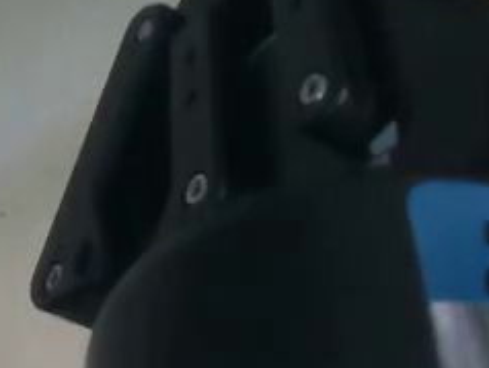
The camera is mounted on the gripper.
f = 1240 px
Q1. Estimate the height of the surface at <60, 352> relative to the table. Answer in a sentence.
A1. Its height is 0.0 inches.

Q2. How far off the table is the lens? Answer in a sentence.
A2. The camera is at 20.8 inches.

